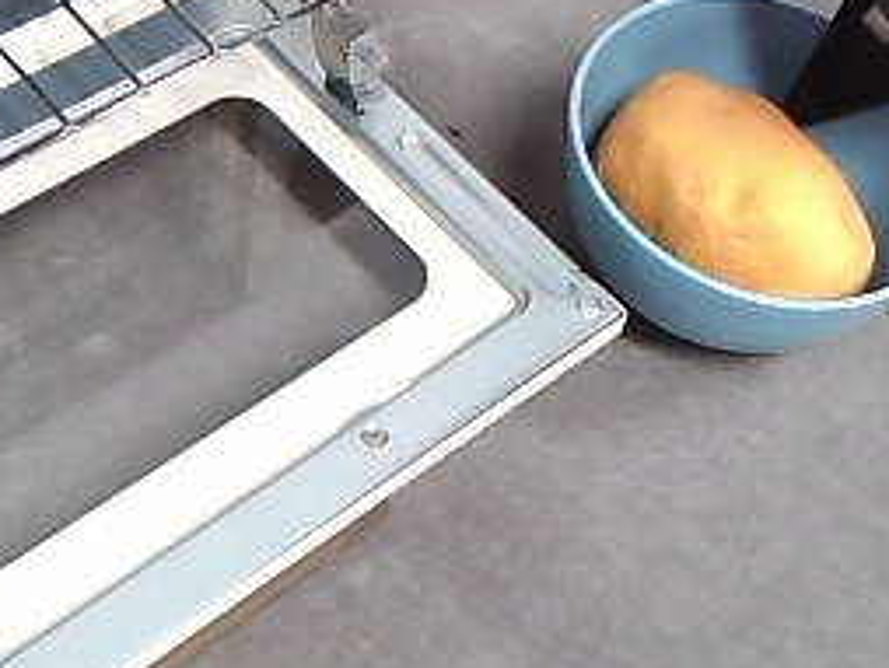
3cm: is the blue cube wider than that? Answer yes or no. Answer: Not in frame.
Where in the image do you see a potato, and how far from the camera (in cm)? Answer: (740, 190), 45.5cm
